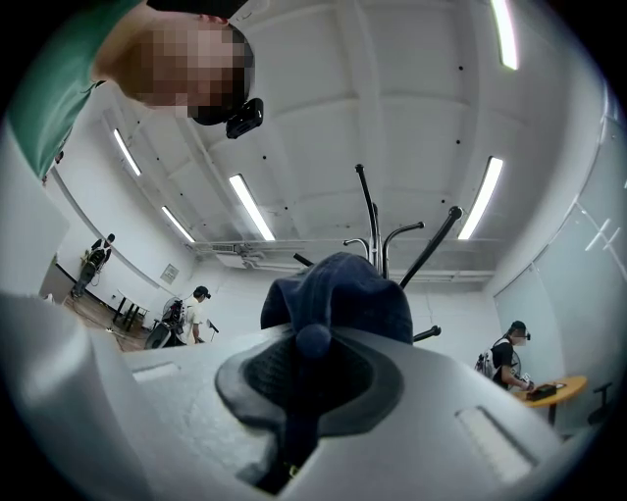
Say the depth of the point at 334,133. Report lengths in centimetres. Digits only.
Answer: 190.0
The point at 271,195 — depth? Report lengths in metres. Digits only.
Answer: 2.872
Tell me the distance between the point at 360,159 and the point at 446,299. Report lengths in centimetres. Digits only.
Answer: 308.5
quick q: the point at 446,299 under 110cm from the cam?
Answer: No.
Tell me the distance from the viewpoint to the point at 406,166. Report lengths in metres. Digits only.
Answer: 1.980
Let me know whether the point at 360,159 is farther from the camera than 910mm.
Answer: Yes.
